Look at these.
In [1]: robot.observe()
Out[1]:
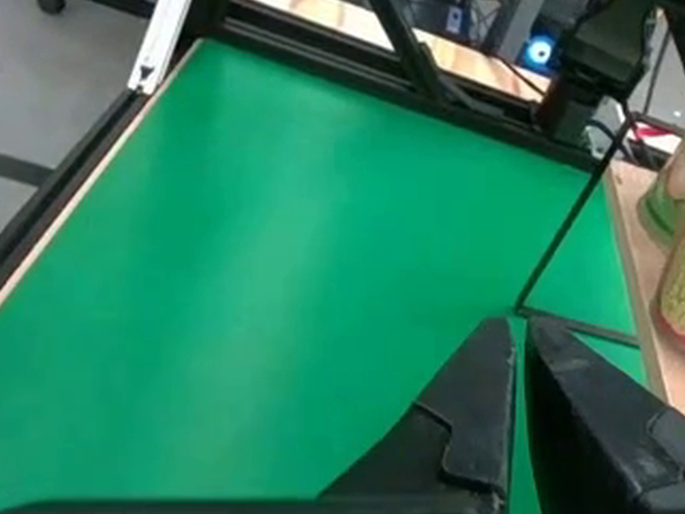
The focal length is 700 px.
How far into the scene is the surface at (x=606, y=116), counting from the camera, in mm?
665 millimeters.
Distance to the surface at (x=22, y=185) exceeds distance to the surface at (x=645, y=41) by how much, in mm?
1024 millimeters.
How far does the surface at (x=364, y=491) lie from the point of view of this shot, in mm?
60 millimeters.
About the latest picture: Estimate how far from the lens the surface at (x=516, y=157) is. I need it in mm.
659 millimeters.
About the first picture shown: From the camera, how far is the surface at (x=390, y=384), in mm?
434 millimeters.
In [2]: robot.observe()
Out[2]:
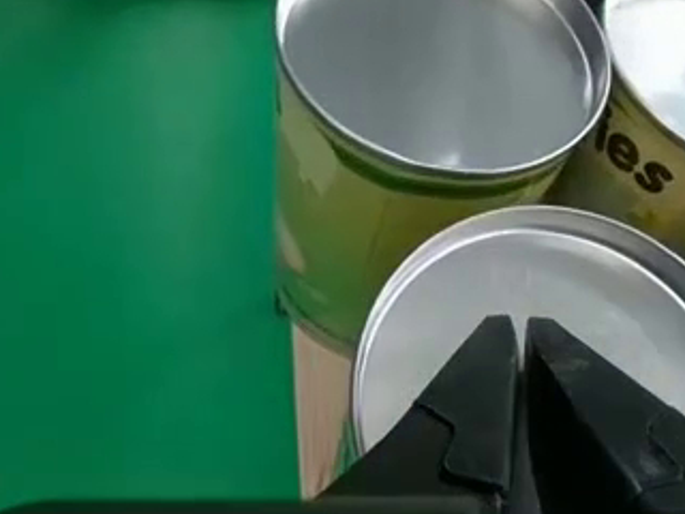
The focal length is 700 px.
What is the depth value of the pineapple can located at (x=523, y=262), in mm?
115 millimeters.
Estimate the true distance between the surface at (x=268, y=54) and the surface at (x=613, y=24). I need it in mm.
328 millimeters.
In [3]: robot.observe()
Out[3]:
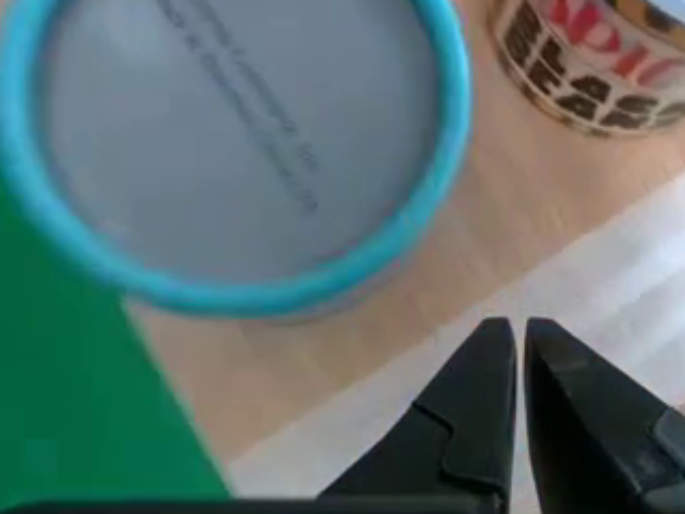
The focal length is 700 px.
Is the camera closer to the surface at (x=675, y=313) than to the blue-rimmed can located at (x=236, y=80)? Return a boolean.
False
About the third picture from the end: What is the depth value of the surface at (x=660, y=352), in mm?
296 millimeters.
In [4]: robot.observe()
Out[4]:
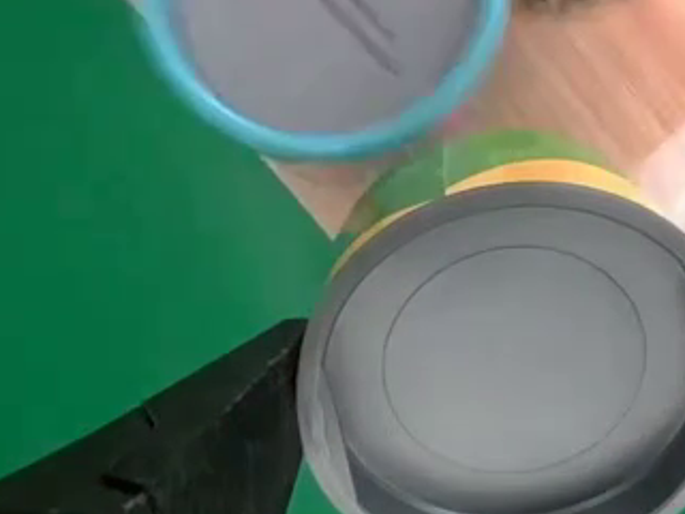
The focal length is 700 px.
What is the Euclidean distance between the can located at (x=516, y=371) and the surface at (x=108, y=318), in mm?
283 millimeters.
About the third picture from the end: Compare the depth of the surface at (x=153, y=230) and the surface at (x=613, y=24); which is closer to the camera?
The surface at (x=613, y=24).
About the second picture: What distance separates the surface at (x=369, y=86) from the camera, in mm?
127 millimeters.
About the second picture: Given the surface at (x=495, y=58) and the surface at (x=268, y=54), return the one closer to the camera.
The surface at (x=495, y=58).
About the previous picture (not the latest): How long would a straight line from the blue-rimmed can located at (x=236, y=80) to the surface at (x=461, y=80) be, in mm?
33 millimeters.
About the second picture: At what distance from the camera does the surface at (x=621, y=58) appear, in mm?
136 millimeters.
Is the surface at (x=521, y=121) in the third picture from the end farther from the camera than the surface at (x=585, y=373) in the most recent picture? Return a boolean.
True
